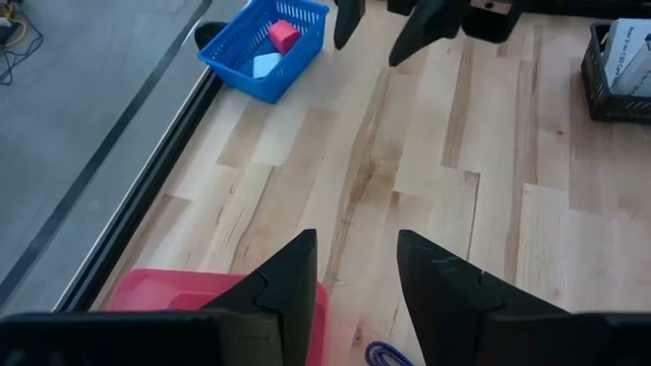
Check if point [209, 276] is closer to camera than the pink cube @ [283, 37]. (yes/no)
yes
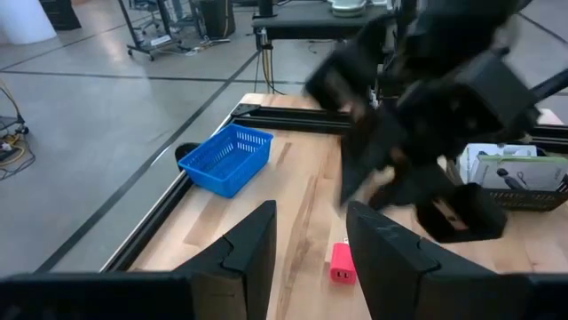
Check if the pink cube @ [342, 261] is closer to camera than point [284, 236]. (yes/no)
yes
